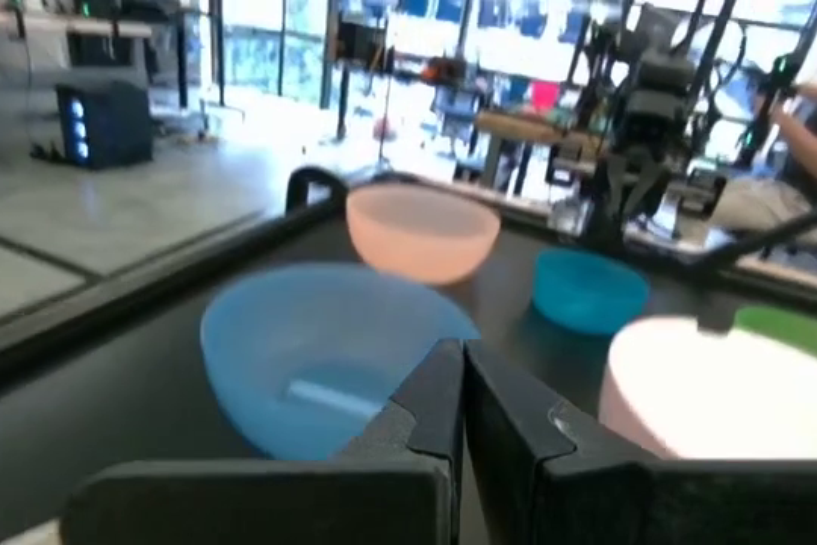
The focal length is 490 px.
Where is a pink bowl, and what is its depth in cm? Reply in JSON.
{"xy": [447, 244], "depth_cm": 47.7}
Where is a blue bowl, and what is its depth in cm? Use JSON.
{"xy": [318, 332], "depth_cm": 37.3}
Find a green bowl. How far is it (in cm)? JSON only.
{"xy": [796, 330], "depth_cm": 47.6}
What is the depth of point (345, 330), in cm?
37.9
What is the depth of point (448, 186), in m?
0.807
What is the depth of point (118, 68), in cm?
317.2
